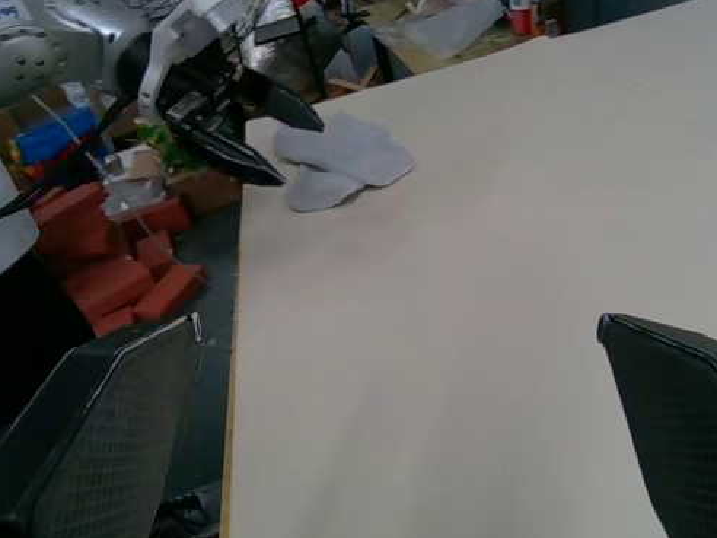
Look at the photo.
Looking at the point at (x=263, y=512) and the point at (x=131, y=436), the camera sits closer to the point at (x=131, y=436).
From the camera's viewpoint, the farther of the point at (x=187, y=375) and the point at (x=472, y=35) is the point at (x=472, y=35).
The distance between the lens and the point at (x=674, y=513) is 8 centimetres.
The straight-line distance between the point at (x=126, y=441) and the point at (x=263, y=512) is 22 centimetres.
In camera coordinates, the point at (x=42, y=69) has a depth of 36 centimetres.
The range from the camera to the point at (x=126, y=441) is 7 centimetres.
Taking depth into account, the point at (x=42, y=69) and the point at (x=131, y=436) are 36 centimetres apart.
